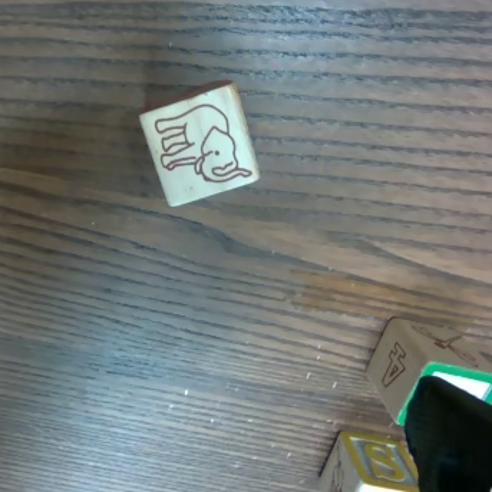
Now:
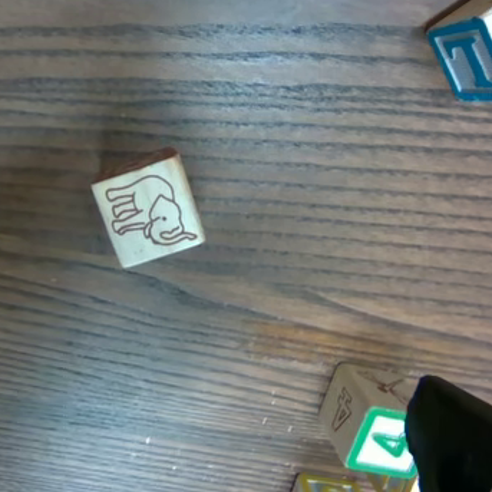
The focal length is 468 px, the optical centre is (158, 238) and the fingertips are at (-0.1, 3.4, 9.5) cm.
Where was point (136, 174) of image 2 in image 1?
[189, 103]
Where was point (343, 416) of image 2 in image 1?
[395, 372]
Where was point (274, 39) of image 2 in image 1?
out of view
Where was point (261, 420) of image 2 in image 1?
[305, 375]
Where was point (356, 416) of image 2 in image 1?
[411, 372]
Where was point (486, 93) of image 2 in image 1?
out of view
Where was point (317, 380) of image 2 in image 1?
[367, 335]
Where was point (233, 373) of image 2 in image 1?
[278, 326]
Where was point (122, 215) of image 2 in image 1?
[172, 149]
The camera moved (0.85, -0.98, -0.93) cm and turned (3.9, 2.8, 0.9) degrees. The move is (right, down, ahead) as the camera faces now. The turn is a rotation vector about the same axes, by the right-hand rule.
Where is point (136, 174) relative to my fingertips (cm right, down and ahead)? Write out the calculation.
In image 1: (189, 103)
Lens distortion: small
Corrected for the turn = (189, 103) rotated by (-3.9, -2.8, -0.9) degrees = (164, 137)
Shift in y = 137 − 174 = -37 px
Pixels from centre = 137 − 238 = -101 px
Depth = (focal length × move down − pixels from centre × move ahead) / shift = (468 × (-0.98) − (-101) × (-0.93)) / (-37) = (-458.64 − 93.93) / (-37) = -552.57 / (-37) = 14.9 cm
Right of the camera = (x − centre x) × depth / focal length = (136 − 158) × 14.9 / 468 = -0.7 cm
Down from the camera = (y − centre y) × depth / focal length = (174 − 238) × 14.9 / 468 = -2.0 cm
Offset = (right, down, depth) − fingertips = (-0.7, -2.0, 14.9) − (-0.1, 3.4, 9.5) = (-0.6, -5.4, 5.4) cm
Between the fingers? no
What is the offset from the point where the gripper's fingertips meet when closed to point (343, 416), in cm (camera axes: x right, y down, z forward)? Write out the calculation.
In image 1: (395, 372)
Lens distortion: small
Corrected for the turn = (395, 372) rotated by (-3.9, -2.8, -0.9) degrees = (374, 400)
Shift in x = 374 − 343 = 31 px
Pixels from centre = 374 − 158 = 216 px
Depth = (focal length × move right − pixels from centre × move ahead) / shift = (468 × 0.85 − 216 × (-0.93)) / 31 = (397.8 − (-200.88)) / 31 = 598.68 / 31 = 19.3 cm
Right of the camera = (x − centre x) × depth / focal length = (343 − 158) × 19.3 / 468 = 7.6 cm
Down from the camera = (y − centre y) × depth / focal length = (416 − 238) × 19.3 / 468 = 7.3 cm
Offset = (right, down, depth) − fingertips = (7.6, 7.3, 19.3) − (-0.1, 3.4, 9.5) = (7.7, 3.9, 9.8) cm
Between the fingers? no
